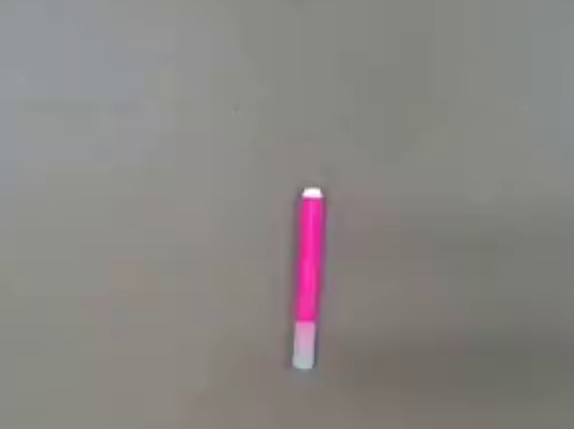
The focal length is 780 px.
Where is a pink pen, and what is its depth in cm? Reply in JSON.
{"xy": [313, 200], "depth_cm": 56.4}
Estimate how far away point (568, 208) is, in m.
0.571
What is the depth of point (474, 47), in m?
0.549
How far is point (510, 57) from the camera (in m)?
0.550
